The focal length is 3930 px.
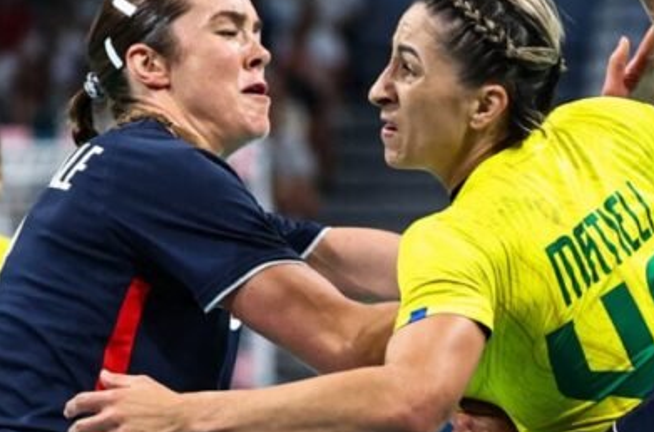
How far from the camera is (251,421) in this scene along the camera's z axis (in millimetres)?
5992

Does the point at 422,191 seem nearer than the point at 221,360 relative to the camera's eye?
No

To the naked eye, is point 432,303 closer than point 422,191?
Yes

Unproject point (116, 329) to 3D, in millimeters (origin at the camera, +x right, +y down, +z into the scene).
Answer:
(-344, 184, 6434)

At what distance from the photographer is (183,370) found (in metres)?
6.57

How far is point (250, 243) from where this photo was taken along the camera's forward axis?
6.40m

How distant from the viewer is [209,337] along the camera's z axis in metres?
6.68

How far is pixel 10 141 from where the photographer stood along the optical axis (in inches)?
1106

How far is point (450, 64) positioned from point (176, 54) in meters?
0.48

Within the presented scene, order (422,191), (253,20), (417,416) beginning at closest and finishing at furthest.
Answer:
(417,416), (253,20), (422,191)

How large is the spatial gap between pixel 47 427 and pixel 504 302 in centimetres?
83

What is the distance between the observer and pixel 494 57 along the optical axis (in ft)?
22.8

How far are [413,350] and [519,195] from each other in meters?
0.71

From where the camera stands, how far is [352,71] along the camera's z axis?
35264 millimetres

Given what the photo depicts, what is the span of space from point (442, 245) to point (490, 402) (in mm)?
747

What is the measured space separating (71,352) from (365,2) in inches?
1171

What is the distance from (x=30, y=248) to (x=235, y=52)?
1.92 feet

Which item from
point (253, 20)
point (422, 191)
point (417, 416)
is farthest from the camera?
point (422, 191)

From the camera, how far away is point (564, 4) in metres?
35.8

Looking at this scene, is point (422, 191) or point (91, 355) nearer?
point (91, 355)

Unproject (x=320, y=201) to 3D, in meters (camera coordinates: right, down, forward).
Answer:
(-0.06, -0.12, 32.80)

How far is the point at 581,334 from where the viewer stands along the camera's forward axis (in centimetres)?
682

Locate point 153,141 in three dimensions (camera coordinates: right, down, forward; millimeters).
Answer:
(-291, -124, 6585)
